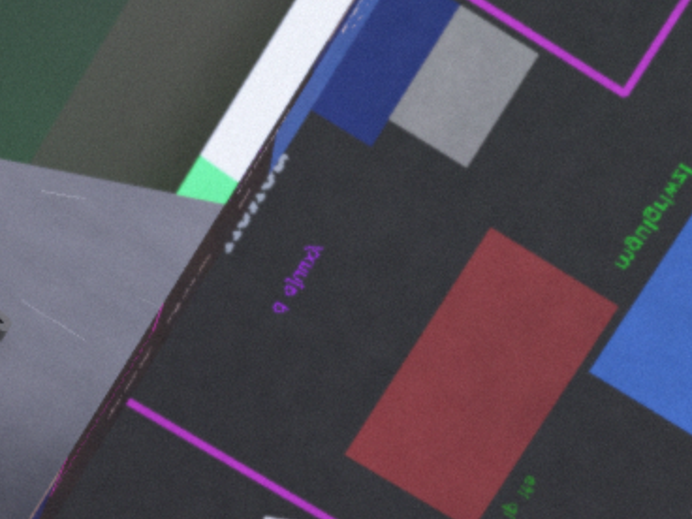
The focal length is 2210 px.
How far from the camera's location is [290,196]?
10.93 inches

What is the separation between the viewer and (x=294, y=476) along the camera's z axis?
28.4 centimetres

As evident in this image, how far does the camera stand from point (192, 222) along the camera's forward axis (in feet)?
2.707

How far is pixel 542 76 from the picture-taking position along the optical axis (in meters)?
0.275

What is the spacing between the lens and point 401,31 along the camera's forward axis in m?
0.274

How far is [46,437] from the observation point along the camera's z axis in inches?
19.72

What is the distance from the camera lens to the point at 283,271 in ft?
0.916

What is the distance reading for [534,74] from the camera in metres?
0.275

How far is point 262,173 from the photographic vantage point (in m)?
0.293
